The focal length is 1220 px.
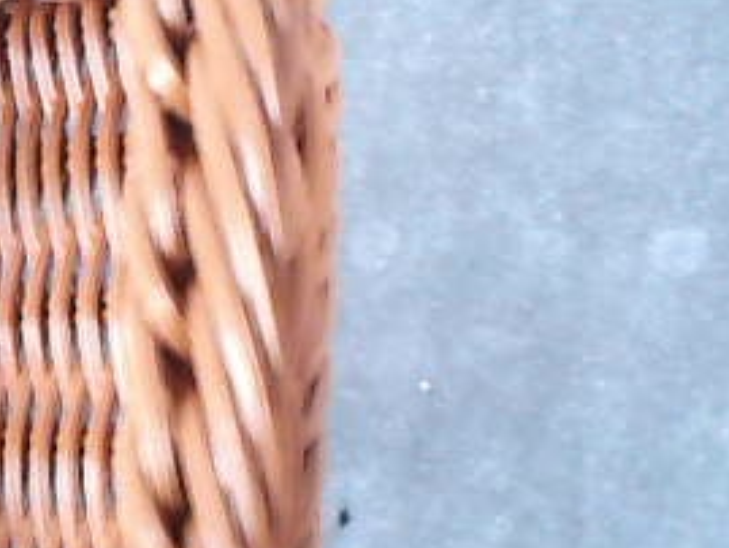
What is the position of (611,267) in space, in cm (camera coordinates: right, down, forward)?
(4.8, -0.1, 25.2)

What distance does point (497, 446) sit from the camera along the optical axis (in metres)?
0.249

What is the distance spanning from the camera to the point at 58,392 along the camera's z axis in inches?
7.54

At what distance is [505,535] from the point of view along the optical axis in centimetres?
24.4

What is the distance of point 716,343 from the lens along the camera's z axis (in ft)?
0.795

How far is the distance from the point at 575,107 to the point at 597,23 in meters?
0.018

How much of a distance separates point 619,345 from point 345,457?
0.059m

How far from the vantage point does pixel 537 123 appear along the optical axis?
0.867ft

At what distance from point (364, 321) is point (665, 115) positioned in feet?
0.236

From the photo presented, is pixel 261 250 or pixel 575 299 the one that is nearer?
pixel 261 250

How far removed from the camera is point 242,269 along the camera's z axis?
0.101 metres

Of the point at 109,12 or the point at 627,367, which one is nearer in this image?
the point at 109,12

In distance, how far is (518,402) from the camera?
250 mm

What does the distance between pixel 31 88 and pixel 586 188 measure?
0.370ft

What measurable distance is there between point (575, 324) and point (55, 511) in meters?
0.115

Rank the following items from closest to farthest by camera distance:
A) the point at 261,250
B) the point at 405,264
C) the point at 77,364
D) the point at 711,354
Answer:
the point at 261,250 → the point at 77,364 → the point at 711,354 → the point at 405,264

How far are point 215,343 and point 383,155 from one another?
177 mm

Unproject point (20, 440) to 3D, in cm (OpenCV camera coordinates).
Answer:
(-5.5, 2.6, 19.0)

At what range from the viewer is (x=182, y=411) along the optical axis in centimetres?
10.0

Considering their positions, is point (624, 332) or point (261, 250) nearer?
point (261, 250)

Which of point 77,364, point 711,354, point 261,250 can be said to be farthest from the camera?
point 711,354

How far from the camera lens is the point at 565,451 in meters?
0.245

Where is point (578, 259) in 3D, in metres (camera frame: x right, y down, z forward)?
(0.042, -0.003, 0.254)
